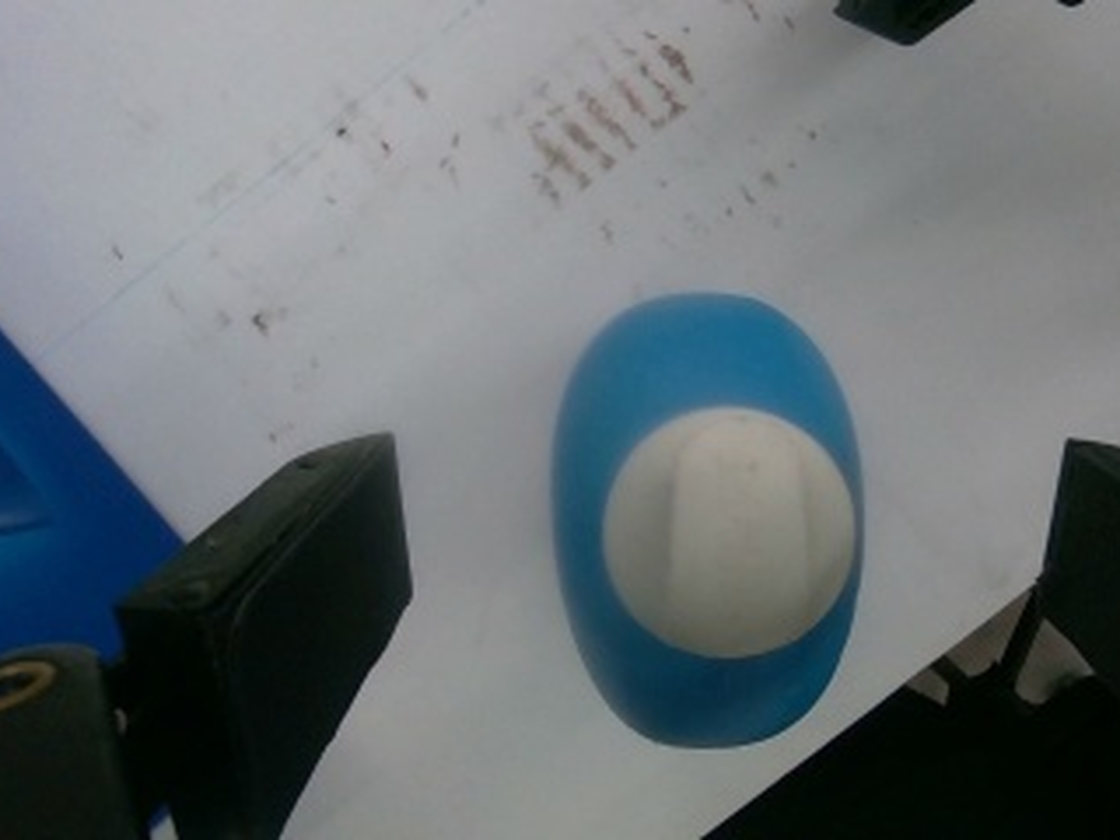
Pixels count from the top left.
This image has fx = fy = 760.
1. What distance is the white cap from the camera at (metres)? Tell me briefly.
The estimated depth of the white cap from the camera is 0.090 meters.
2. How wide does the hand have to open to take the white cap (metres)? Tell me briefly.
The white cap measures 0.031 meters across.
